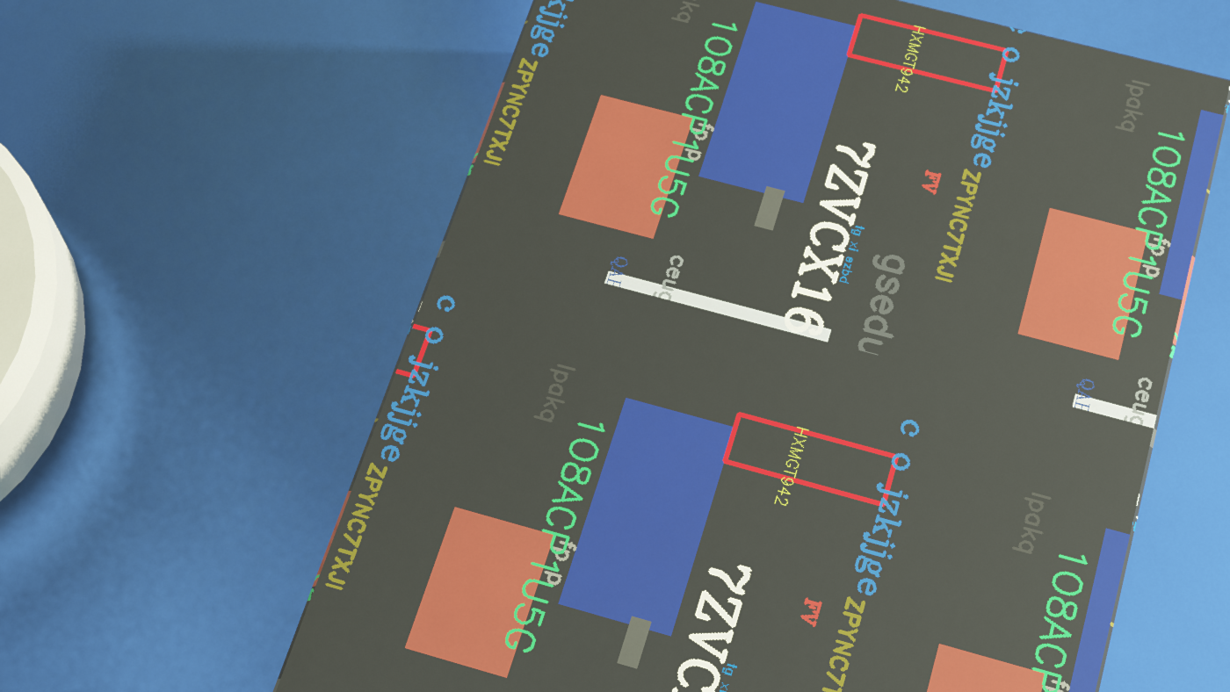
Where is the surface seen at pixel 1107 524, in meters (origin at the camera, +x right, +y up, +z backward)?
(0.101, -0.037, -0.452)

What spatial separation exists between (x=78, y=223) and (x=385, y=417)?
133mm

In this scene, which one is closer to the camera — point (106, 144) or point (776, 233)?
point (776, 233)

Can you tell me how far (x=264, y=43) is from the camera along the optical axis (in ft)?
1.892

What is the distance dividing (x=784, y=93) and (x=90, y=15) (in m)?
0.199

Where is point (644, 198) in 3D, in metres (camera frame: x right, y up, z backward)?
(0.007, 0.033, -0.486)

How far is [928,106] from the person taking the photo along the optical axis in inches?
19.44

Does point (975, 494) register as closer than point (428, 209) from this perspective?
Yes

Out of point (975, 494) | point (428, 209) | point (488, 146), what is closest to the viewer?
point (975, 494)

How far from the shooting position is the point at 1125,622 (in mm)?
507

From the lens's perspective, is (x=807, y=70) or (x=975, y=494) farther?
(x=807, y=70)

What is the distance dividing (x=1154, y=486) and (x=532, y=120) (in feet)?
0.559

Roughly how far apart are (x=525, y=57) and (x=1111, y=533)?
0.169 metres

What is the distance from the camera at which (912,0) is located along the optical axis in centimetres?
57.7

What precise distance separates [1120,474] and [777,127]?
4.26 inches

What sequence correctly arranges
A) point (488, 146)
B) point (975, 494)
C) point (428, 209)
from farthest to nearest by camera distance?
point (428, 209) → point (488, 146) → point (975, 494)

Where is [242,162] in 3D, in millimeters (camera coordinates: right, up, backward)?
(-95, 47, -562)

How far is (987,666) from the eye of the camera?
44.1 centimetres

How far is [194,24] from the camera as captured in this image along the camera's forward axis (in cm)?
58.0

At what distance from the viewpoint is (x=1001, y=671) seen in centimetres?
44.0

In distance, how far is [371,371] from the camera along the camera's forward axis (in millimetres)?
537

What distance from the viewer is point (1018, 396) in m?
0.464

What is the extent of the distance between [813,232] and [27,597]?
203 millimetres
